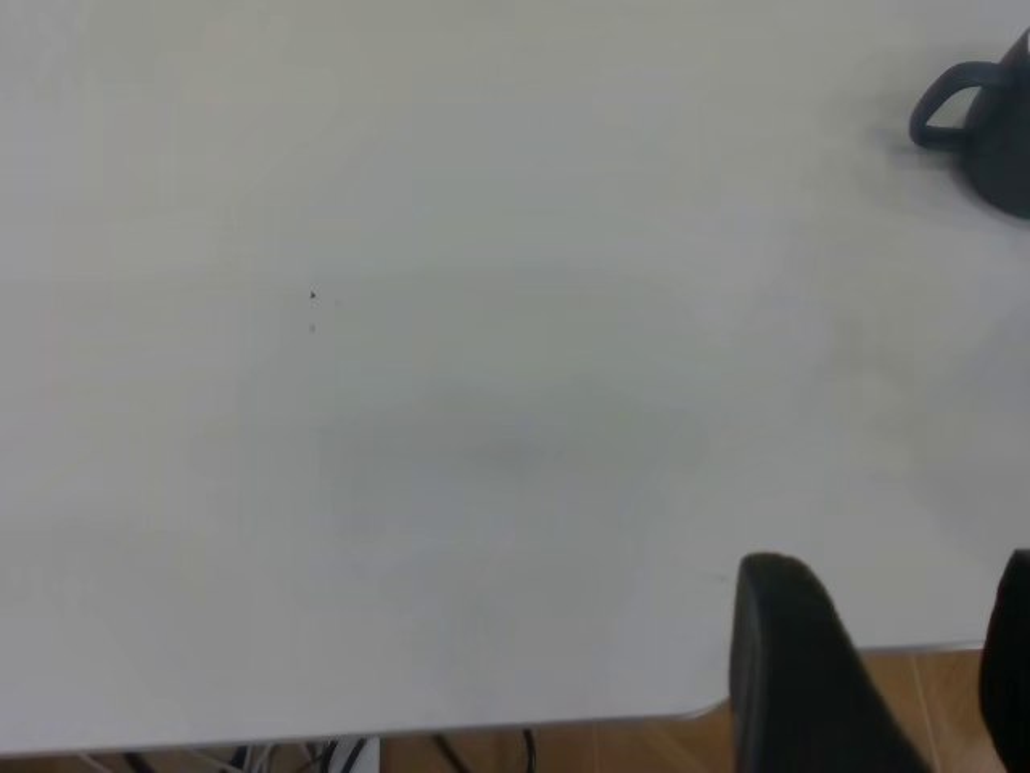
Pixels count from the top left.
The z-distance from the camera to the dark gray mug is 22 inches.
